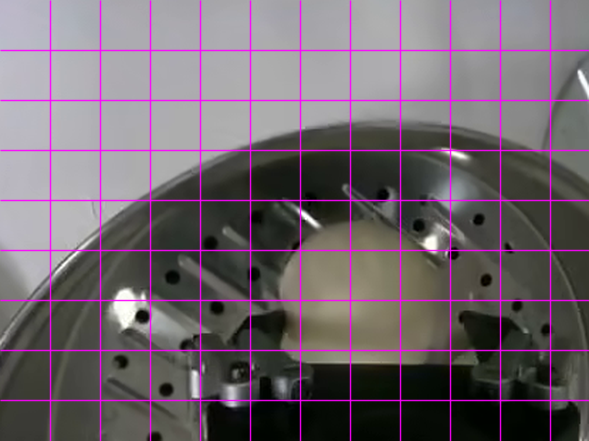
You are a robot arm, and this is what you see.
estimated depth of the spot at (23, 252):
36.2 centimetres
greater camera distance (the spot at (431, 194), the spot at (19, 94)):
The spot at (19, 94)
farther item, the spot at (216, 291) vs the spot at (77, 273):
The spot at (216, 291)
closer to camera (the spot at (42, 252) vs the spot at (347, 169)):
The spot at (347, 169)
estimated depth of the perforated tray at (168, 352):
24.3 centimetres
